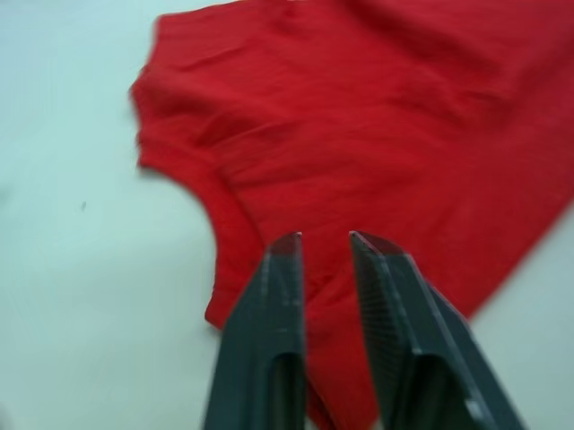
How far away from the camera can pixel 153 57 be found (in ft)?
0.90

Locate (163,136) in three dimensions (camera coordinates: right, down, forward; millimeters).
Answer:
(-78, -49, 221)

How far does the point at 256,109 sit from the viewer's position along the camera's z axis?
0.712ft

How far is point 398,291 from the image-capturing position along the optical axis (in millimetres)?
67

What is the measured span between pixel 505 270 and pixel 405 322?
3.85 inches

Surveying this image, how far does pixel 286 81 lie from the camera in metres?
0.24

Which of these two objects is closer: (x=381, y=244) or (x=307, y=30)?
(x=381, y=244)

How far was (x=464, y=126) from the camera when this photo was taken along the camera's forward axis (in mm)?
190

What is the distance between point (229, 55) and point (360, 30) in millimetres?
100

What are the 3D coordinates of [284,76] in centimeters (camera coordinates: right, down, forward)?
(-0.2, -9.5, 24.3)

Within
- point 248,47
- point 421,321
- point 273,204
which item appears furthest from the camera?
point 248,47

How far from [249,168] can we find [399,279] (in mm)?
134

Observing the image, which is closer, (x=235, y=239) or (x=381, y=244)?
(x=381, y=244)

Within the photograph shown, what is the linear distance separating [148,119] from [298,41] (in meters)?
0.13

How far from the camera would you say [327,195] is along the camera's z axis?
16.7 cm

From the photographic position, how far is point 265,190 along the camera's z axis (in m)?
0.18

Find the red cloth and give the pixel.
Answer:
(359, 135)

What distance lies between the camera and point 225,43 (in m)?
0.28
